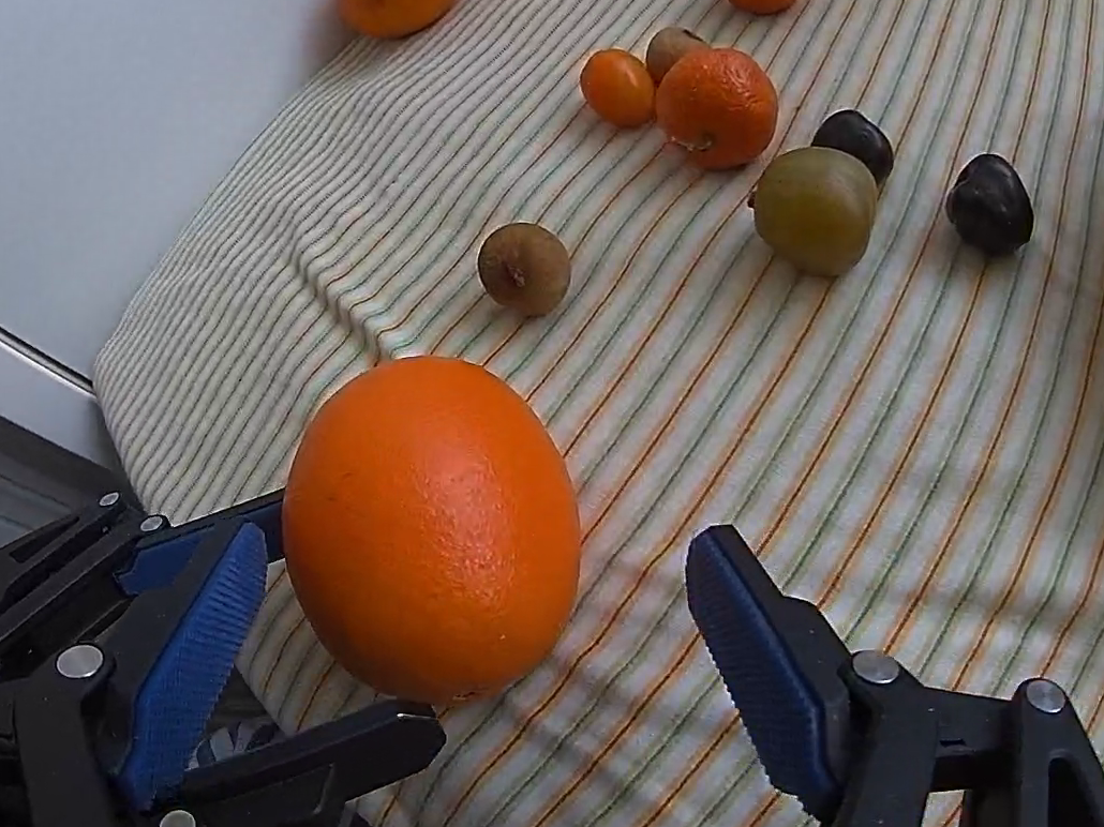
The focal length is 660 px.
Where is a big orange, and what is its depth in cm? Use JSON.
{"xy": [432, 513], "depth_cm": 11.2}
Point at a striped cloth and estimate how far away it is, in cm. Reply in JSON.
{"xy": [1003, 475], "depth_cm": 10.9}
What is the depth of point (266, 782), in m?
0.088
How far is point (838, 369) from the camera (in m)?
0.141
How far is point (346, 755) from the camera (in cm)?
9.4
